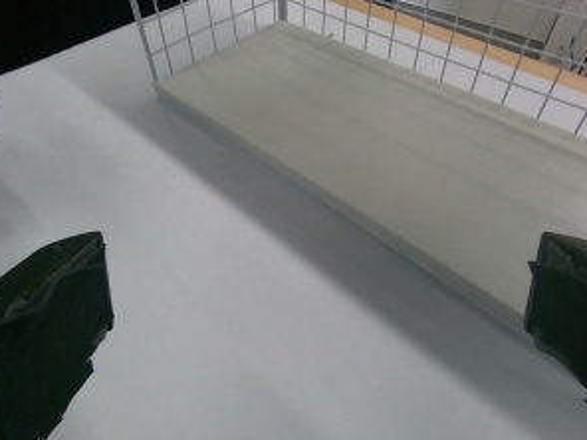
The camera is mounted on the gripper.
> How far back from the lens is the spot at pixel column 183, row 199? Tell me briefly.
Roughly 289 millimetres from the viewpoint.
> Between the spot at pixel column 550, row 189 and the spot at pixel column 586, row 361, what's closest to the camera? Answer in a sentence.
It's the spot at pixel column 586, row 361.
> Find the depth of the spot at pixel column 556, row 258. Answer in a sentence.
I'd estimate 83 millimetres.
> In this image, which is closer: the spot at pixel column 502, row 405 or the spot at pixel column 363, row 58? Answer in a sentence.
It's the spot at pixel column 502, row 405.
> Does the spot at pixel column 492, row 139 lie beyond 130 millimetres of the camera?
Yes.
> Determine the distance from the spot at pixel column 502, row 405 to the spot at pixel column 556, row 258. Tell me briefly.
145 millimetres
